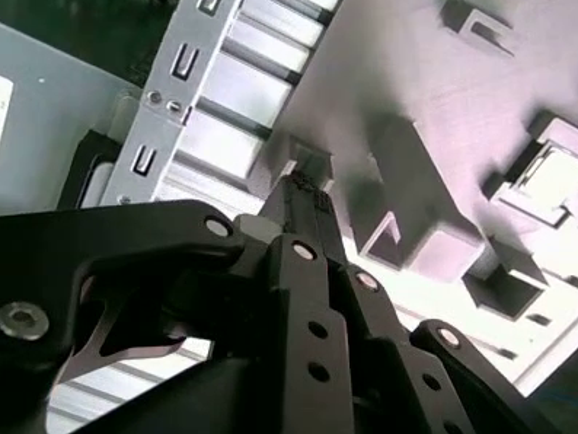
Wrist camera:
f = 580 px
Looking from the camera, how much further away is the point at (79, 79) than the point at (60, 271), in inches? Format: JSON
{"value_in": 4.6}
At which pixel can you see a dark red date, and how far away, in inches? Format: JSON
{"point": null, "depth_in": null}
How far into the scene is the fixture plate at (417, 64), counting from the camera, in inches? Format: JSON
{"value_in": 13.9}
